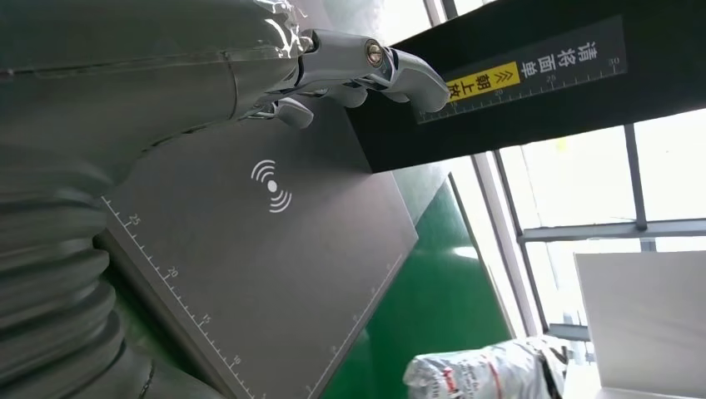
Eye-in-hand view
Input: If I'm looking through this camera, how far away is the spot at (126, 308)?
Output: Maybe 26.6 cm.
